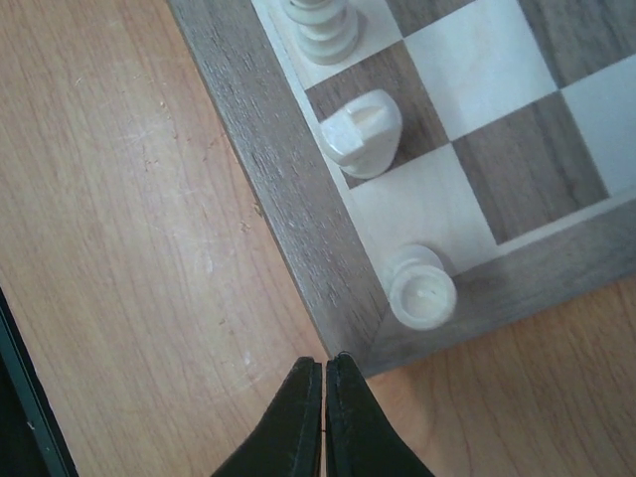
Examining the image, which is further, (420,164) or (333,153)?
(420,164)

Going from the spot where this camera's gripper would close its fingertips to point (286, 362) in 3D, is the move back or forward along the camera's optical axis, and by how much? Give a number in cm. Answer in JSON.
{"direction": "forward", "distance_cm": 4.5}

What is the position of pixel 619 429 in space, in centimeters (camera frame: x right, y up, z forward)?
(9.8, -6.3, 12.6)

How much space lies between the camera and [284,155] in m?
0.111

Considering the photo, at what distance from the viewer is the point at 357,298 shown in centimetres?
11.0

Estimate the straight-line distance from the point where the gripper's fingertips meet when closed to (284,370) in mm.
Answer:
50

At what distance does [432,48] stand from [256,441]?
0.100 metres

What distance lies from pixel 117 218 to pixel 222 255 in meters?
0.043

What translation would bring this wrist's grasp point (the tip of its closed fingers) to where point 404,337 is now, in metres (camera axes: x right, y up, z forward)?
(0.023, 0.006, 0.014)

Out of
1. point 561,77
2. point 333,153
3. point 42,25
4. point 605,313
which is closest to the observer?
point 333,153

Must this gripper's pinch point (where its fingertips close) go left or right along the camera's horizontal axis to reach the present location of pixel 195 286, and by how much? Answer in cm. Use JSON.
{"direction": "left", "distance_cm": 4.7}

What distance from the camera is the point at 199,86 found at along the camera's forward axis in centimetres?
13.8

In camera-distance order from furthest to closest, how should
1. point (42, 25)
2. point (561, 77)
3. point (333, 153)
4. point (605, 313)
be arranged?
1. point (42, 25)
2. point (605, 313)
3. point (561, 77)
4. point (333, 153)

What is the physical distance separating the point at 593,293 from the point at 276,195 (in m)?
0.106

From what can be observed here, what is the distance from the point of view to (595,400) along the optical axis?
12.7cm

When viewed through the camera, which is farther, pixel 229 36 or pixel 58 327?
pixel 58 327

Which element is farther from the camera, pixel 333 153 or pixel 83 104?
pixel 83 104

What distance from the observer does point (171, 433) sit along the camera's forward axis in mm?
150

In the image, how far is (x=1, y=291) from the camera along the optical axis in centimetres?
15.8

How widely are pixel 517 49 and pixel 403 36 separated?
1.15 inches

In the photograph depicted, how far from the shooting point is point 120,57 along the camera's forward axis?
14.1cm

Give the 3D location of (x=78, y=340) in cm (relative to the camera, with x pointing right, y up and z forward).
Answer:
(-9.5, -4.1, 15.3)

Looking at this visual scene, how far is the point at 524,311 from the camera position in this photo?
0.104m

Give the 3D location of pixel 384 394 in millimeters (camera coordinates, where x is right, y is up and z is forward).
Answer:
(23, -55, 136)

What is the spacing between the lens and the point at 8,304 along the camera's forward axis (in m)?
0.156

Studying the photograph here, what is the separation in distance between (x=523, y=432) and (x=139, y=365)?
0.141m

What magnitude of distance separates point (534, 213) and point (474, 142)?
0.96 inches
